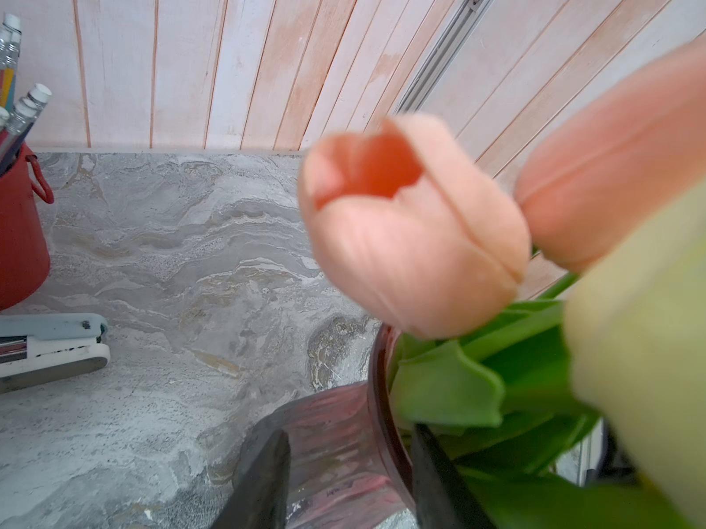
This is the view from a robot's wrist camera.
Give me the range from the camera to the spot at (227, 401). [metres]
0.272 metres

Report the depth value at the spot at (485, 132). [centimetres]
65.7 centimetres

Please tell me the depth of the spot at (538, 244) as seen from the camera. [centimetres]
6.2 centimetres

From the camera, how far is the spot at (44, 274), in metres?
0.249 metres

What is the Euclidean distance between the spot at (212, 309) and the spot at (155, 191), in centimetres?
16.4 centimetres

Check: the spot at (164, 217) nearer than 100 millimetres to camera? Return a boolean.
false

